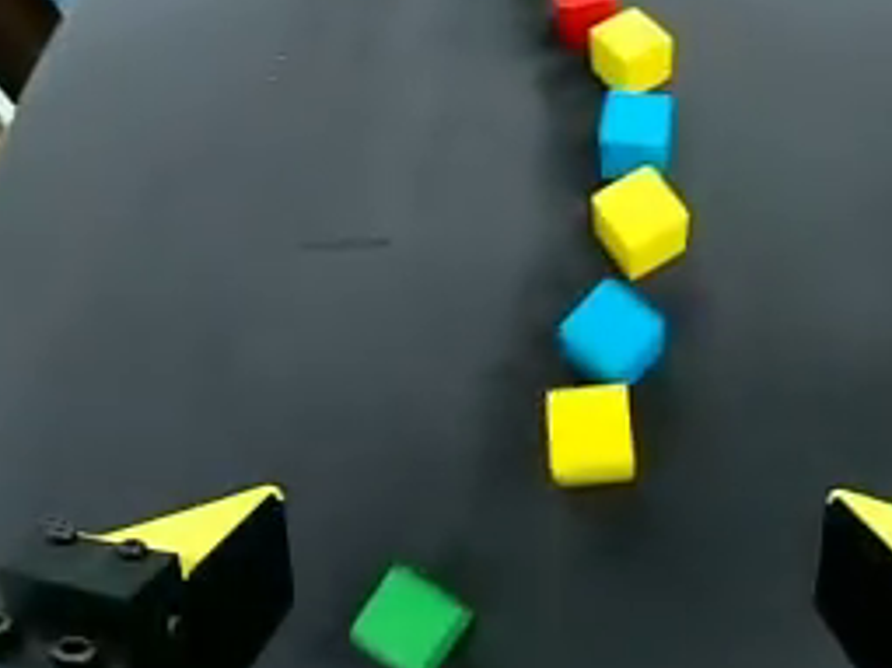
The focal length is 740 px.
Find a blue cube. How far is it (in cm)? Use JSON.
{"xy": [613, 337], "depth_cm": 28.1}
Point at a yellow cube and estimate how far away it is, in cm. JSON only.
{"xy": [592, 424], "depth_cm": 26.6}
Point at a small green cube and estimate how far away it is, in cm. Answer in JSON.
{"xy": [414, 620], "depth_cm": 23.7}
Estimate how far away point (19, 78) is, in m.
1.58
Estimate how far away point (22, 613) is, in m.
0.06
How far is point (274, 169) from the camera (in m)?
0.38
